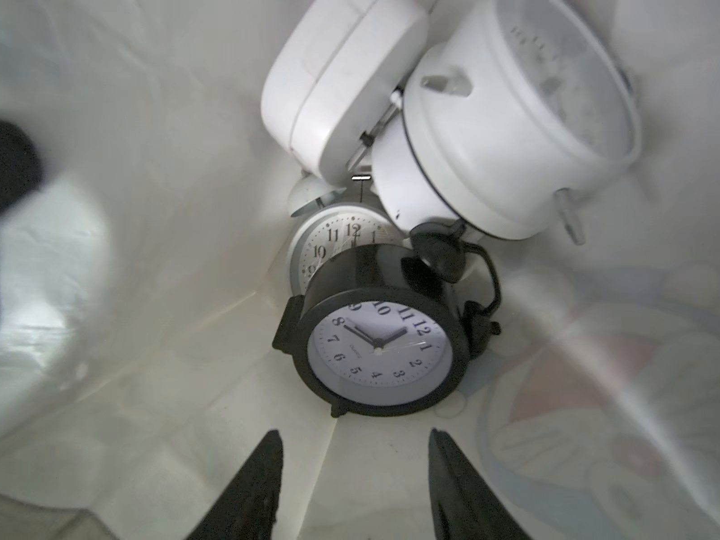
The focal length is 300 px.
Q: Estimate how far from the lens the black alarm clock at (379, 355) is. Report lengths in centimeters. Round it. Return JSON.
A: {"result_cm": 19}
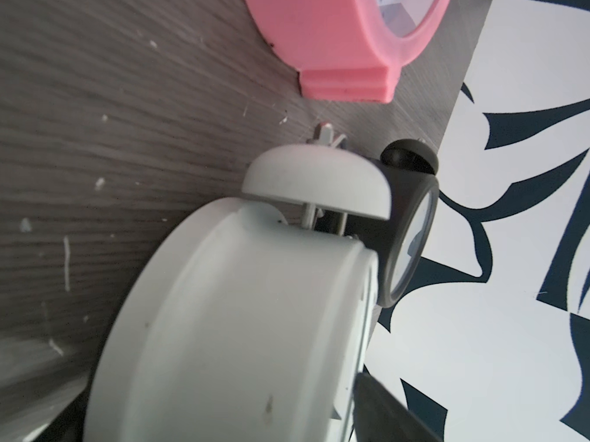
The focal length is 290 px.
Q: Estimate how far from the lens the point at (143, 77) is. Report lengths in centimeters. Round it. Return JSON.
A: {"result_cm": 8}
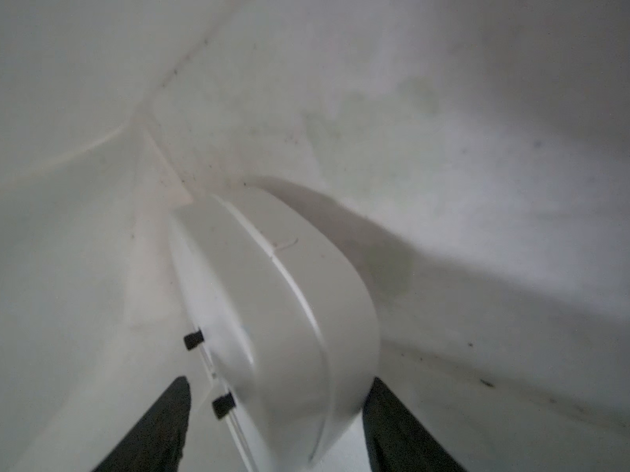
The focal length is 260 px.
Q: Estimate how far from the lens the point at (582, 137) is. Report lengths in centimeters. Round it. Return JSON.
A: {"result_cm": 6}
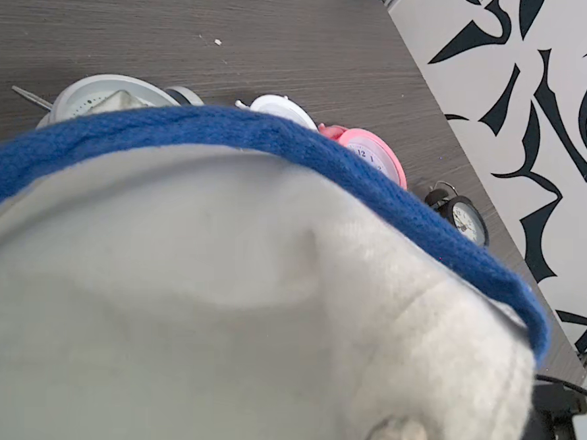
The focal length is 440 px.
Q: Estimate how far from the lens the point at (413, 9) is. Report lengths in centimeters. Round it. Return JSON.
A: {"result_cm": 82}
